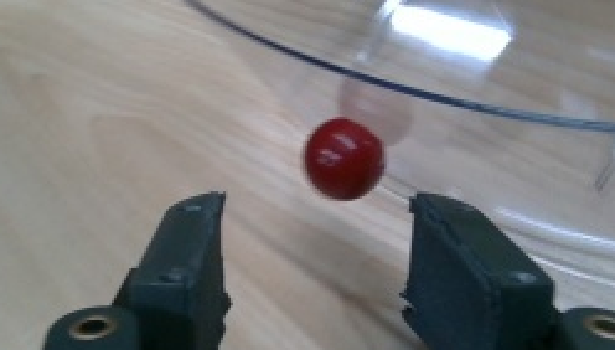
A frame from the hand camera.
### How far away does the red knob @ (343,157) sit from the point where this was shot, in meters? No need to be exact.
0.10 meters

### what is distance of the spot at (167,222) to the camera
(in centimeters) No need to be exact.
9 centimeters

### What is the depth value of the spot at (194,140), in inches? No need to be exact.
7 inches

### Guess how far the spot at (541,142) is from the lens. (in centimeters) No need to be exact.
14 centimeters

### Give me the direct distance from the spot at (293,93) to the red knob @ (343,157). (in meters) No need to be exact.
0.08 meters

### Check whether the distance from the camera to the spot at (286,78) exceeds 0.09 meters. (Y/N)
Y

